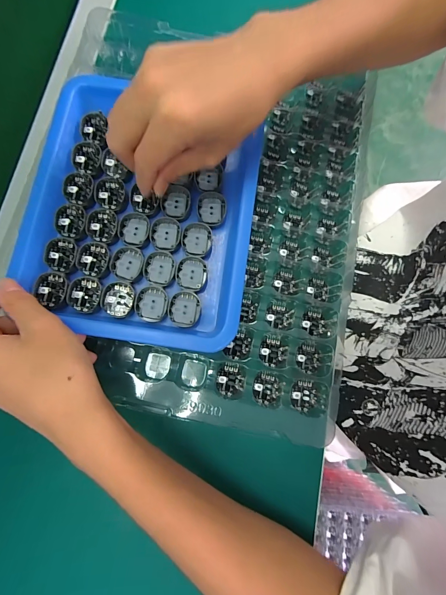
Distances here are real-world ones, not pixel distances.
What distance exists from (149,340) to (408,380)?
0.233 metres

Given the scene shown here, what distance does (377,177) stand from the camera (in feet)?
3.749

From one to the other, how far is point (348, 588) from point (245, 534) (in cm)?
7.7

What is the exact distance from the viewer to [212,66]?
18.1 centimetres

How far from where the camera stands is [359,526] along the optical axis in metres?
0.537

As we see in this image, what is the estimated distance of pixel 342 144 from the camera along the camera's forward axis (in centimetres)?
30.9

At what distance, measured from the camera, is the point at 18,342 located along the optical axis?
0.566 feet

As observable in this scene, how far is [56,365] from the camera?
0.168 m

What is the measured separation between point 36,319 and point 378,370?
0.301 m

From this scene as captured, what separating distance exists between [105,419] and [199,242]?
150mm

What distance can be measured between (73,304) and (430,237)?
355 millimetres

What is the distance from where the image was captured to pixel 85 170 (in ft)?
0.825

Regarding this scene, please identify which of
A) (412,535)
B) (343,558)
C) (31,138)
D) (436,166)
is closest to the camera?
(412,535)

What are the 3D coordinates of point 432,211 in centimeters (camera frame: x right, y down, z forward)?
(22.2, -9.1, 31.5)

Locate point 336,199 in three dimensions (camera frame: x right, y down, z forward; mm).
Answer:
(112, -98, 294)

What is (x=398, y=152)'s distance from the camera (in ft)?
3.884

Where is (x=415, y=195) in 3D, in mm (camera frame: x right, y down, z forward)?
(247, -131, 382)

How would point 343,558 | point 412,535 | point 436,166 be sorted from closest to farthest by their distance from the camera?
1. point 412,535
2. point 343,558
3. point 436,166

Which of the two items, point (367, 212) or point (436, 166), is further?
point (436, 166)

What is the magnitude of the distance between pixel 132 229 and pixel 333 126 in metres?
0.237

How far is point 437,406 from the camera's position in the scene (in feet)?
0.772

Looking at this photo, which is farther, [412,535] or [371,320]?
[371,320]

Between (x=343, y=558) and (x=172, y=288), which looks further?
(x=343, y=558)
